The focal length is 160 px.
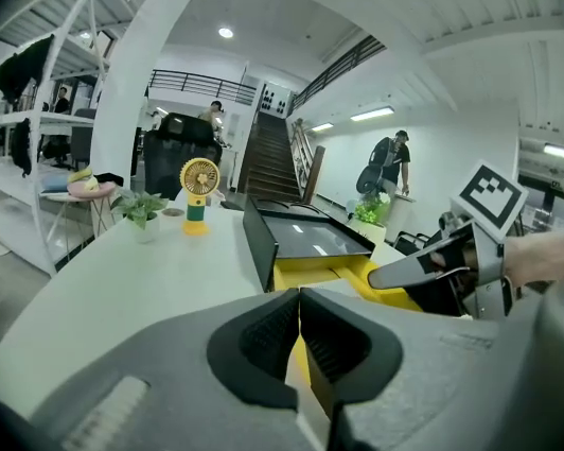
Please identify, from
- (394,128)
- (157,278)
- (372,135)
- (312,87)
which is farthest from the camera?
(312,87)

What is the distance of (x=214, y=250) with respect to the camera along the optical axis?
0.949ft

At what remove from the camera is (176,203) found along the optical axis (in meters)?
0.446

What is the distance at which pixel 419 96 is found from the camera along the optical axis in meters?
1.620

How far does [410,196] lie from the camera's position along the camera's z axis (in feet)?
7.235

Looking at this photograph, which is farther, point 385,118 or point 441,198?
point 385,118

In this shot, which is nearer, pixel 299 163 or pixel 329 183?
pixel 299 163

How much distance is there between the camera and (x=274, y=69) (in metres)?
5.035

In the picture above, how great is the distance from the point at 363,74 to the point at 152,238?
10.911ft

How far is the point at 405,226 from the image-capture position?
2.272m

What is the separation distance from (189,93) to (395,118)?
22.520 ft

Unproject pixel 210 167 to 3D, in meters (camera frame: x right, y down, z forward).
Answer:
(-0.146, -0.114, 0.300)

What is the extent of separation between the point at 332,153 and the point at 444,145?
3287mm

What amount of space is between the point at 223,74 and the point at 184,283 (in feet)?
25.455

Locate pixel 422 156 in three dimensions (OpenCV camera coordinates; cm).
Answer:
(236.6, -114.0, 196.2)

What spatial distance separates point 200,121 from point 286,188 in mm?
2707

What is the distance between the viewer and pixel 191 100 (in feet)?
15.262

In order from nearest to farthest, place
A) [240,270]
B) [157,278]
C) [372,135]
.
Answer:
[157,278] < [240,270] < [372,135]

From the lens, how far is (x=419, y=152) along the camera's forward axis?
201.5cm

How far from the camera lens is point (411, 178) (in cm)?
218.1

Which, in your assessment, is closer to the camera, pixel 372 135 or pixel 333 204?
pixel 372 135

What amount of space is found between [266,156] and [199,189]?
4.027 meters

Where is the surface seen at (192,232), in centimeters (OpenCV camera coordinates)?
(-18.8, 1.8, 32.1)
